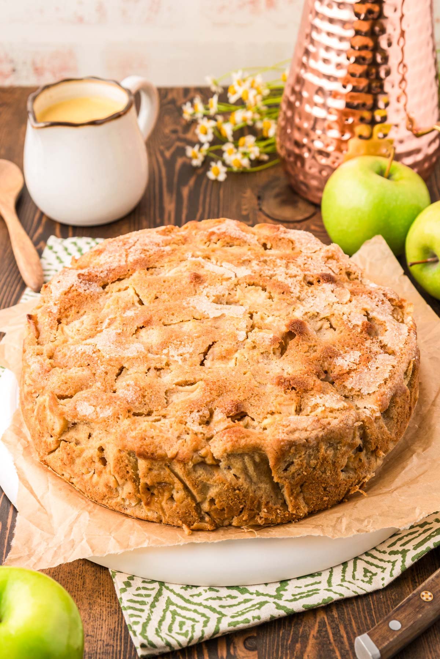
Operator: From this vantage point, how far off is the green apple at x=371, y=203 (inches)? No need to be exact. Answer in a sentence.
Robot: I'd say 29 inches.
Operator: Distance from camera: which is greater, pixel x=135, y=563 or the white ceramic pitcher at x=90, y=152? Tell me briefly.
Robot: Farther: the white ceramic pitcher at x=90, y=152
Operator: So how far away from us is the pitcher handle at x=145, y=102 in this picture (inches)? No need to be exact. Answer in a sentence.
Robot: The depth is 33 inches.
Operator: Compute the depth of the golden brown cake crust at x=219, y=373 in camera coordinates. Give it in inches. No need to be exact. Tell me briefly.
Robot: Approximately 24 inches.
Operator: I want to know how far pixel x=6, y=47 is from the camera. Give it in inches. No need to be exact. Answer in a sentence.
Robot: It's 41 inches away.
